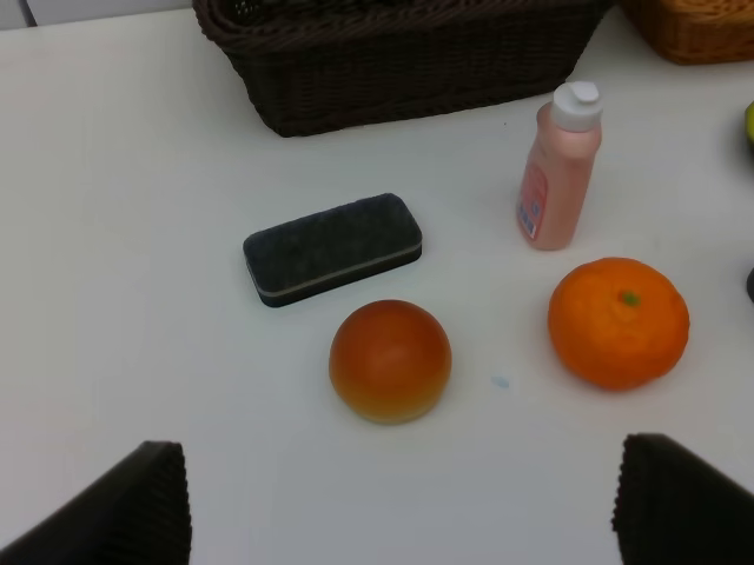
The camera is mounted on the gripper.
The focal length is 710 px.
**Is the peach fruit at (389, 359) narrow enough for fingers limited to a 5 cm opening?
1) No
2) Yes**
1

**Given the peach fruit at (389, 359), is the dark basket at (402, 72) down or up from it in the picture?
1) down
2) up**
2

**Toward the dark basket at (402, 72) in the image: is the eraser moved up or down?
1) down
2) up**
2

